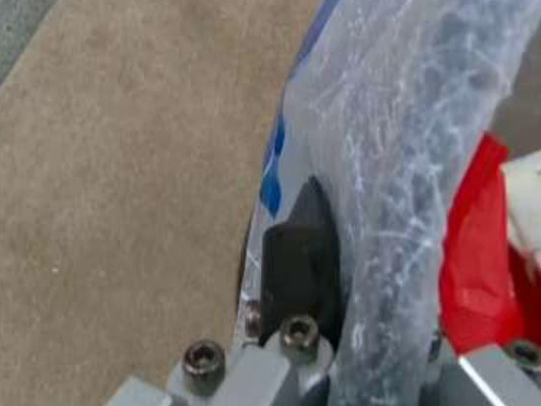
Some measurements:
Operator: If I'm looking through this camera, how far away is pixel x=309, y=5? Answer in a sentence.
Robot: The distance between the lens and pixel x=309, y=5 is 634 millimeters.
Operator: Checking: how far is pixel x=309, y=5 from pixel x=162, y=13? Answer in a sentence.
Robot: As the crow flies, pixel x=309, y=5 to pixel x=162, y=13 is 191 millimeters.
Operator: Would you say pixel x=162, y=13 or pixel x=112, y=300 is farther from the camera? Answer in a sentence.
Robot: Of pixel x=162, y=13 and pixel x=112, y=300, the more distant from the viewpoint is pixel x=162, y=13.
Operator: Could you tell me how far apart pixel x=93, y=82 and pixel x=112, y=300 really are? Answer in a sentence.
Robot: From pixel x=93, y=82 to pixel x=112, y=300 it is 213 millimeters.
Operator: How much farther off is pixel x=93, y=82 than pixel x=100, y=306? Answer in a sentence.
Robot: Pixel x=93, y=82 is more remote from the camera than pixel x=100, y=306 by 98 millimeters.
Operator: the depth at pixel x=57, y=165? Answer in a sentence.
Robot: Pixel x=57, y=165 sits 544 millimeters from the camera.
